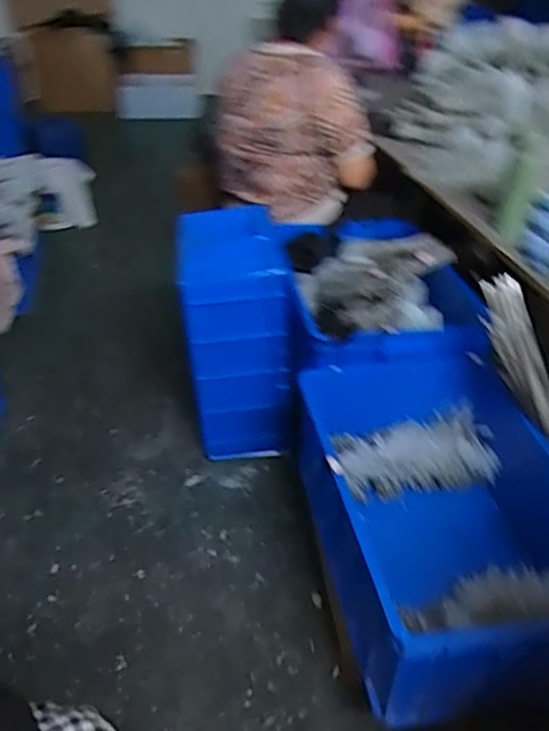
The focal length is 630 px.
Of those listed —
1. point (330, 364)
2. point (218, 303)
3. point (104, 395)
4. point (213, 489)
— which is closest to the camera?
point (330, 364)

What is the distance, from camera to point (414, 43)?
227.8 cm

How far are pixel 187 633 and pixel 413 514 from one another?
516mm

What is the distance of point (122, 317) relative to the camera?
1890 mm

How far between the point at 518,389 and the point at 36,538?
1.09 m

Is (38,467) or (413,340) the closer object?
(413,340)

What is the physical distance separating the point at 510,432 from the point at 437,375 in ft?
0.58

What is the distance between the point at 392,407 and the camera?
1370mm

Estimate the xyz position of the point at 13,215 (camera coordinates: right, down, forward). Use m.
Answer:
(-0.868, -0.500, 2.033)

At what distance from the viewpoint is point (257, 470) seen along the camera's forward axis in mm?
1666

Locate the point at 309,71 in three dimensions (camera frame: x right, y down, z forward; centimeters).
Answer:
(8.2, -68.9, 144.9)

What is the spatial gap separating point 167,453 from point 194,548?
30.9 centimetres

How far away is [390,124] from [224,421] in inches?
36.72

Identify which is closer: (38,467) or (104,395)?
(38,467)

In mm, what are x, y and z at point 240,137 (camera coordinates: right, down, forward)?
(-88, -592, 1605)

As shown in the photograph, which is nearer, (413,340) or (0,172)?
(413,340)

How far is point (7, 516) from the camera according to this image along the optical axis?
1480mm

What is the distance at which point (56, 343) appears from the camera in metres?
1.82

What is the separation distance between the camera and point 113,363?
185.4 centimetres

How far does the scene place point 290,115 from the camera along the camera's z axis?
149.9 centimetres

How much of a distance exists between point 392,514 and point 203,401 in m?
0.53

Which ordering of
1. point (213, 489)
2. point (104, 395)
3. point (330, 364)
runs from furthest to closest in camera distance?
point (104, 395) > point (213, 489) > point (330, 364)

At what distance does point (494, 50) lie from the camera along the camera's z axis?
2301 millimetres
